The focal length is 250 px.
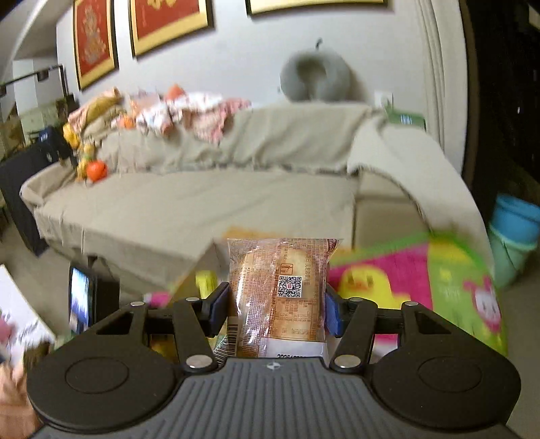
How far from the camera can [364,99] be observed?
1013mm

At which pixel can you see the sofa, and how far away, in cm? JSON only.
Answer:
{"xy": [189, 206], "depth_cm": 84.4}

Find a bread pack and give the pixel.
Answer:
(278, 294)

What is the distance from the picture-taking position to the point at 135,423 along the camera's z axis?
32 mm

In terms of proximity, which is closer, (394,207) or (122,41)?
(394,207)

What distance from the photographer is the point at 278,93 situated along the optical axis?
113.7 centimetres

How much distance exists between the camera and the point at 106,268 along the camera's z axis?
102.9 centimetres

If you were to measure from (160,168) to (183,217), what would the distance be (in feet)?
2.41

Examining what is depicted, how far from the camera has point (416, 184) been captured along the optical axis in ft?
1.29

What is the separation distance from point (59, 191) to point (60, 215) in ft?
1.97

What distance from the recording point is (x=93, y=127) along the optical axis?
139.9 cm

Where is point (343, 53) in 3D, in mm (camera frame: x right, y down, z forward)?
(321, -809, 923)

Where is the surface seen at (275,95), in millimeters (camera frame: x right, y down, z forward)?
(9, -675, 1147)

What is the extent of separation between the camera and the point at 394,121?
824 mm

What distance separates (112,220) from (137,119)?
685 millimetres

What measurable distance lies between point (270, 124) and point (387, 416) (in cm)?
110.0

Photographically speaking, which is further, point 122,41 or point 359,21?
point 122,41

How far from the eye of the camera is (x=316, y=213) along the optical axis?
724mm

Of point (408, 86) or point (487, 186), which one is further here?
point (408, 86)
